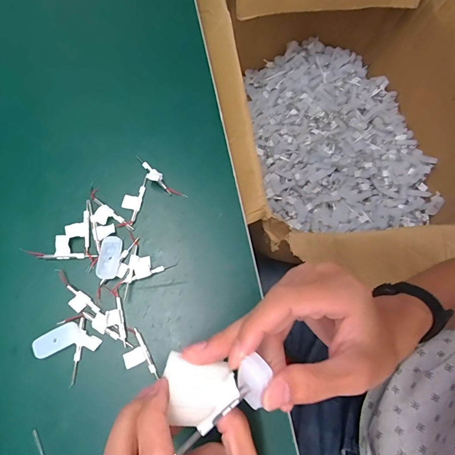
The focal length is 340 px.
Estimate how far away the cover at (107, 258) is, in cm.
34.2
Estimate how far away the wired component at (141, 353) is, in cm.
32.1
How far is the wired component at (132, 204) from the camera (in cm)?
36.3
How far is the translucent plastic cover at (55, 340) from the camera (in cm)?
31.8
